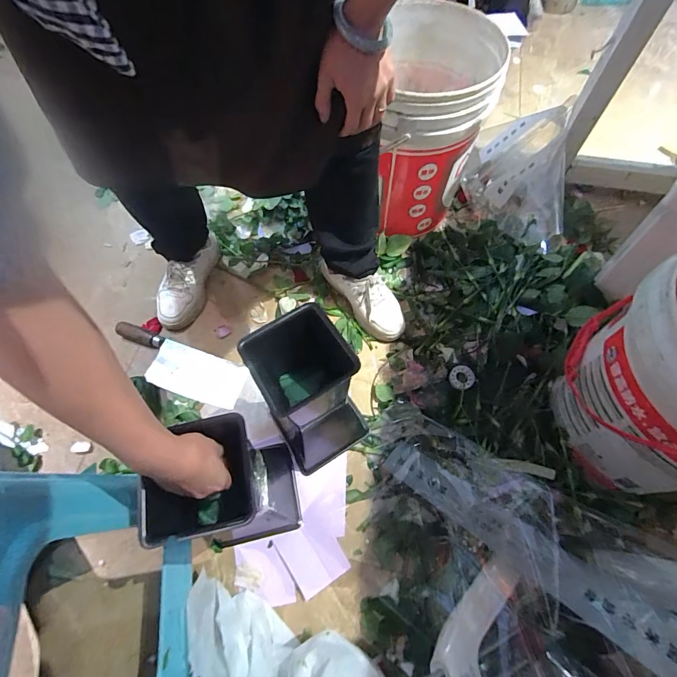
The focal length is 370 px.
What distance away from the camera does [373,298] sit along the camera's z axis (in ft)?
2.512

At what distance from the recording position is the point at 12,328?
25.3 cm

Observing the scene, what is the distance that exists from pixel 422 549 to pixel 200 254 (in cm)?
70.4

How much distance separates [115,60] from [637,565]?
642mm

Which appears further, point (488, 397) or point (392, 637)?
point (488, 397)

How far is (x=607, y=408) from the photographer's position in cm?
53.5

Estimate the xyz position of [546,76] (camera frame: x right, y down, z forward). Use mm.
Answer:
(670, -844, 1192)

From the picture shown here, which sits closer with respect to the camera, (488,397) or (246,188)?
(246,188)

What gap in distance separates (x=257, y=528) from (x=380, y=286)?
514 millimetres

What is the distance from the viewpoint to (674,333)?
42.6 cm

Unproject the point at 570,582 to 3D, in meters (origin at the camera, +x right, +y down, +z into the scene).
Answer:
(0.286, 0.301, 0.456)

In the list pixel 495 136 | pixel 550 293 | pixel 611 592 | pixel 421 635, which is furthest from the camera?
pixel 495 136

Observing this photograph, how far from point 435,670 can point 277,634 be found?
0.252 m

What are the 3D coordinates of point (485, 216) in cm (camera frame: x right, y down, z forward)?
(35.7, -29.5, 89.7)

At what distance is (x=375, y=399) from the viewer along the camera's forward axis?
737 mm

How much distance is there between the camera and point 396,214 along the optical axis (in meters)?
0.820

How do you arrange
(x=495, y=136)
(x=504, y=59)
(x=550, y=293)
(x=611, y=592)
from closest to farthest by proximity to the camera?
1. (x=611, y=592)
2. (x=504, y=59)
3. (x=550, y=293)
4. (x=495, y=136)

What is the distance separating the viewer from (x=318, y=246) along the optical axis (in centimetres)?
86.1

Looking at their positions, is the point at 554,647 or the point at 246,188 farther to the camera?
the point at 246,188

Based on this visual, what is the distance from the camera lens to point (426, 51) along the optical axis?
767 mm

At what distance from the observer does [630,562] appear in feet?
1.388

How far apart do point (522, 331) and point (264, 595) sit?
25.77 inches

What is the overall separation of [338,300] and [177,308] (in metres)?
0.347
